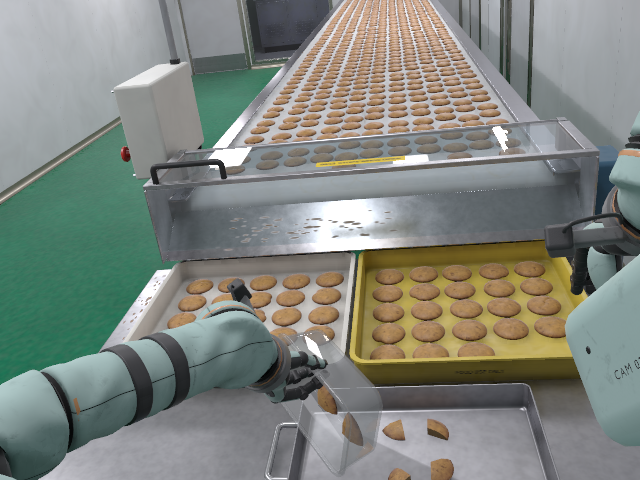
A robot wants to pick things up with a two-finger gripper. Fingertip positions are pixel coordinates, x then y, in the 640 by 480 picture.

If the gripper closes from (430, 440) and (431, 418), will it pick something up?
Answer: Yes

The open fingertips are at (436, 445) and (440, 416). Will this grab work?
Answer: Yes

